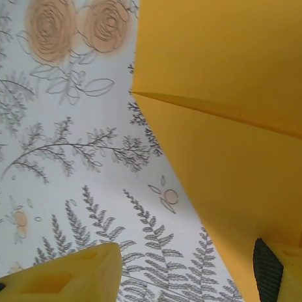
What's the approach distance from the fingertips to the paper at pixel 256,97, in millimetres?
Around 24 millimetres.
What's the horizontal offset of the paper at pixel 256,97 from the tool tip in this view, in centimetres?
Right 2.5 centimetres.
